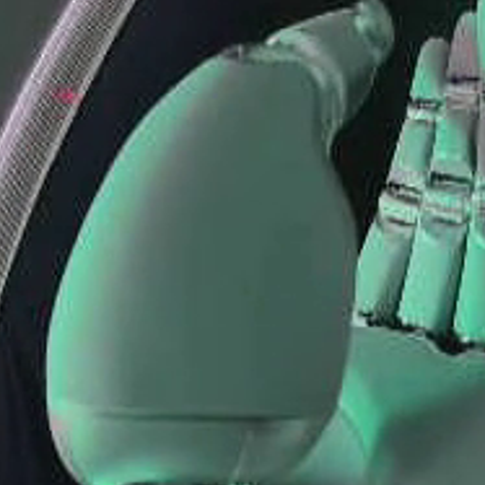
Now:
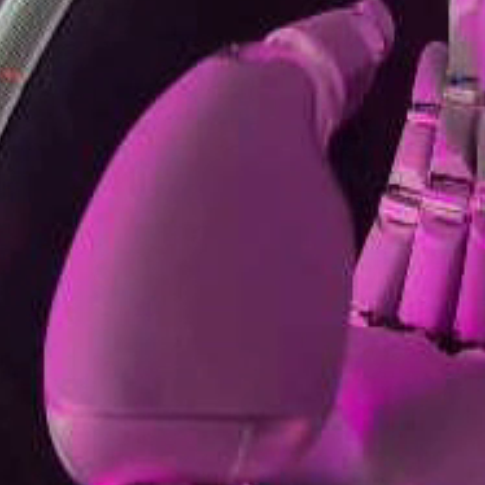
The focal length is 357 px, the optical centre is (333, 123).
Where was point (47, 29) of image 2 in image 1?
[99, 50]
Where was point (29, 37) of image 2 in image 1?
[81, 58]
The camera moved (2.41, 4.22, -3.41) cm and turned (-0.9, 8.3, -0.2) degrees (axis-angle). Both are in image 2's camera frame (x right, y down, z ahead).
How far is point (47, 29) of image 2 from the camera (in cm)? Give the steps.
Same point in image 1: (99, 50)
Lens distortion: too large to triangulate
Depth by eye ≈ 117.1 cm
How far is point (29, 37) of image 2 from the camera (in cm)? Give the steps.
Same point in image 1: (81, 58)
Lens distortion: too large to triangulate
Depth by eye ≈ 109.6 cm
